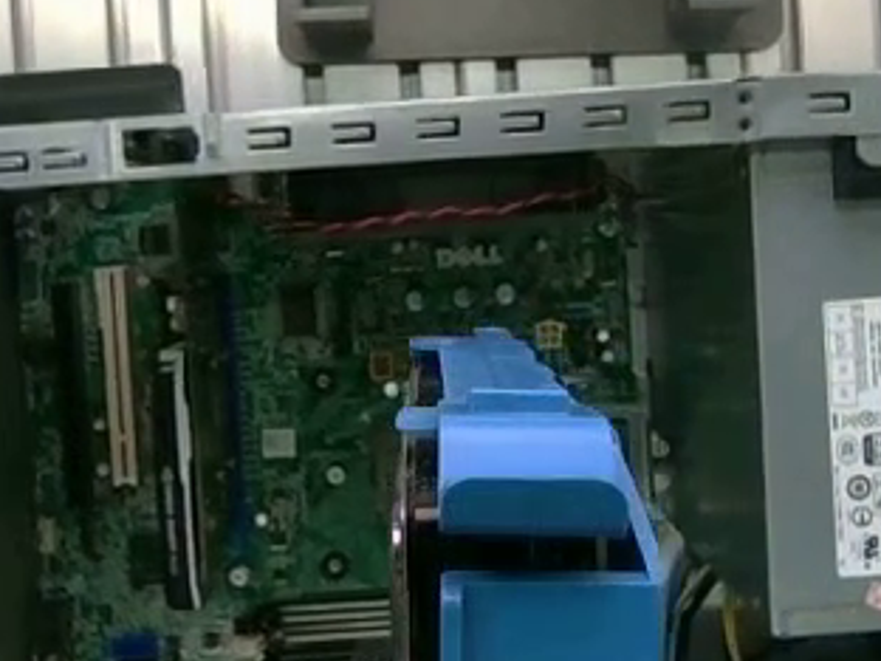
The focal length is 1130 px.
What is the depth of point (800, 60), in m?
0.469
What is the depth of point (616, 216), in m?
0.451
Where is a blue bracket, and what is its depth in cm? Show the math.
Position in the image: (549, 651)
Endpoints: (437, 607), (665, 587)
Apparent size = sqrt((665 - 437)**2 + (607 - 587)**2) = 229 px
True size ~ 2.2 cm
Distance from the camera = focal length * true size / apparent size = 1130 * 2.2 / 229 = 10.9 cm
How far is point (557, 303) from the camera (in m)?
0.450
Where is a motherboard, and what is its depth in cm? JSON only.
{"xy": [216, 334], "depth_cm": 41.7}
